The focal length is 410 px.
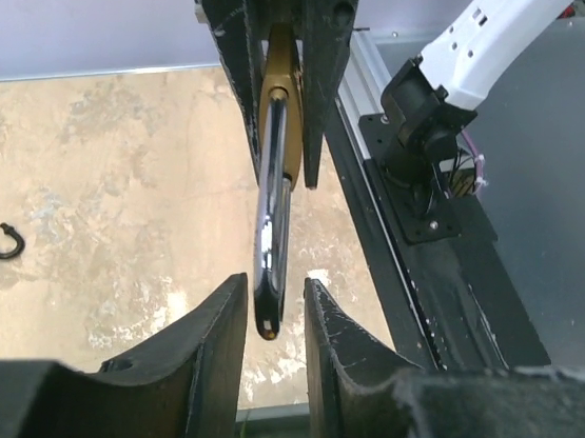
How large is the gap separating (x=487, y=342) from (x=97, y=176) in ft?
1.552

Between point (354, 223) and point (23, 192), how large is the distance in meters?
0.384

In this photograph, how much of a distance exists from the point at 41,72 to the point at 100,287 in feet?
1.249

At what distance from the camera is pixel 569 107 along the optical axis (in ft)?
2.013

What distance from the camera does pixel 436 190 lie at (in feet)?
1.627

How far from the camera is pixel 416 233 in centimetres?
47.1

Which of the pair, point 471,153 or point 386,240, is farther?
point 471,153

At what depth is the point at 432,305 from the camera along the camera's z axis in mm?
435

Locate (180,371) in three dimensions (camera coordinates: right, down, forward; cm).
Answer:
(-1.8, 2.5, 6.7)

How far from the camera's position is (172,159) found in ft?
1.680

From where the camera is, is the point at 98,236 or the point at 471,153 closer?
the point at 98,236

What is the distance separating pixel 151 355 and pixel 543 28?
39.4 centimetres

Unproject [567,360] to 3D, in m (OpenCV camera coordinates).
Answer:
(0.281, 0.145, 0.411)

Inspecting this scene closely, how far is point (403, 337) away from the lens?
420 mm

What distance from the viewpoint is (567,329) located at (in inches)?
16.88

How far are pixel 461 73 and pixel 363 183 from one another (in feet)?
0.621

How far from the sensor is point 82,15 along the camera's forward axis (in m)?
0.551

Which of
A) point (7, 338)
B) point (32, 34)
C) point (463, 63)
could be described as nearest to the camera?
point (463, 63)

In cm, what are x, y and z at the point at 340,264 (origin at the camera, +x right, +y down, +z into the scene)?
(5.4, 5.1, 45.6)

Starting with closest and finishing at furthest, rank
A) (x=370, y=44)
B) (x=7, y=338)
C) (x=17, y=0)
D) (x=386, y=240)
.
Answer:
1. (x=7, y=338)
2. (x=386, y=240)
3. (x=17, y=0)
4. (x=370, y=44)

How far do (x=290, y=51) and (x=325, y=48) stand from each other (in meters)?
0.014

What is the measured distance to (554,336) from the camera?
0.423 meters

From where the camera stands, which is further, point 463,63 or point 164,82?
point 164,82
